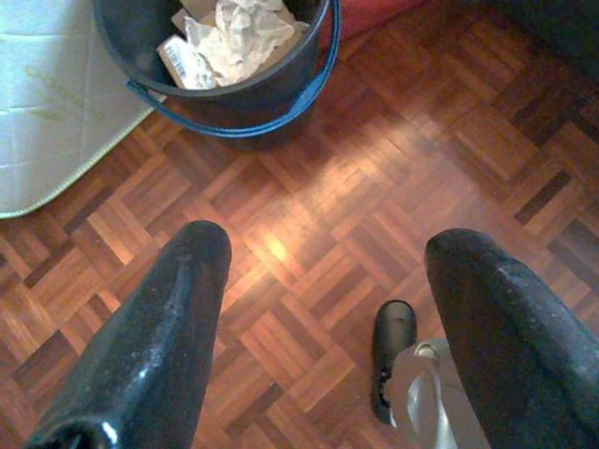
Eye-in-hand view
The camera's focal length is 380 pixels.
Quick one: depth of the dark bin at (x=225, y=65)? Reply in plain English.
=> Maybe 0.599 meters.
What's the depth of pixel (x=163, y=154) in this frame? Reply in plain English.
=> Somewhere near 0.713 meters.
depth of pixel (x=216, y=32)
Reply in plain English.
=> Depth: 0.585 meters.
The dark bin at (x=225, y=65) and pixel (x=230, y=359): distance? Reply in plain English.
=> ~0.489 meters
Which is farther out, pixel (x=281, y=119) or pixel (x=391, y=257)? Reply in plain English.
=> Pixel (x=391, y=257) is farther.
Depth estimate for pixel (x=347, y=400), please. Reply in plain English.
=> Maybe 0.622 meters.
Does pixel (x=499, y=177) lie beyond 0.3 meters of the camera? Write 1 for yes and 0 for no.
=> 1
